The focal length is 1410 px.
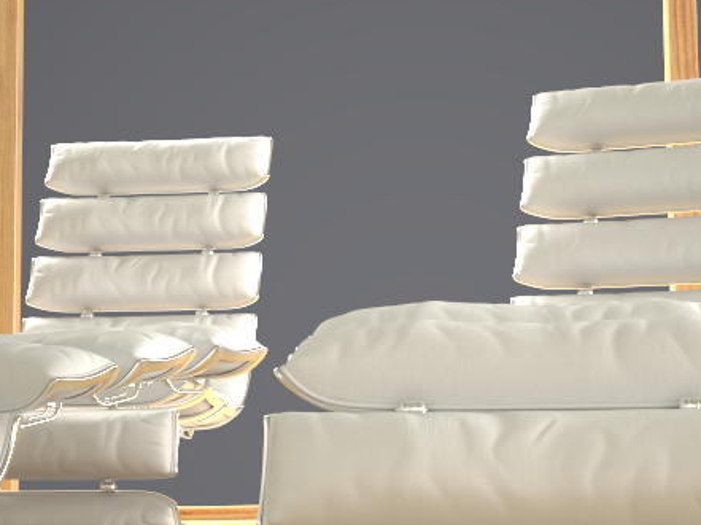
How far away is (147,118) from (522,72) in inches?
41.2

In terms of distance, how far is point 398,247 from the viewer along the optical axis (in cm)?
389

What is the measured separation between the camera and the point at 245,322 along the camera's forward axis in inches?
129

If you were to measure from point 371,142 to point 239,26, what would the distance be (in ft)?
1.60

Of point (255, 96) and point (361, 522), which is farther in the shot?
point (255, 96)

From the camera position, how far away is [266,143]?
3500 mm

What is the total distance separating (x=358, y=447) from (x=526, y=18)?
2811mm

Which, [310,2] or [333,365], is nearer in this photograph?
[333,365]

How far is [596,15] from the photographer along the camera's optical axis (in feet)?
13.0

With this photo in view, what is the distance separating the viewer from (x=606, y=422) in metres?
1.32

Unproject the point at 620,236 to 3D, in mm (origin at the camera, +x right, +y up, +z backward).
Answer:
(532, 52, -2750)

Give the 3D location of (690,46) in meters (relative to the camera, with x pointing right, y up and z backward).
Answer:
(0.96, 0.61, -3.93)

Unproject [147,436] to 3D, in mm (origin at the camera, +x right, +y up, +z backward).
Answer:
(-375, -322, -2618)

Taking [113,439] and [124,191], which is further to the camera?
[124,191]

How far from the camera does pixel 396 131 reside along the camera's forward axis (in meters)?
3.92

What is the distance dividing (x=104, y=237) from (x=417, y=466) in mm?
2254

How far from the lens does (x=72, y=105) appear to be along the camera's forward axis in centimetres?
392

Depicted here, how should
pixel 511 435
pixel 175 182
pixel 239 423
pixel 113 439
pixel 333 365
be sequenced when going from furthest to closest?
pixel 239 423 → pixel 175 182 → pixel 113 439 → pixel 333 365 → pixel 511 435

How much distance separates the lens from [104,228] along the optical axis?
3.43 meters

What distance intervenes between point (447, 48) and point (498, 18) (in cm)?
17

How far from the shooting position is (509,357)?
4.69ft

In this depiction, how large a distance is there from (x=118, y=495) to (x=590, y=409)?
147 centimetres

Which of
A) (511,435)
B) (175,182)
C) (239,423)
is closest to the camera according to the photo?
(511,435)
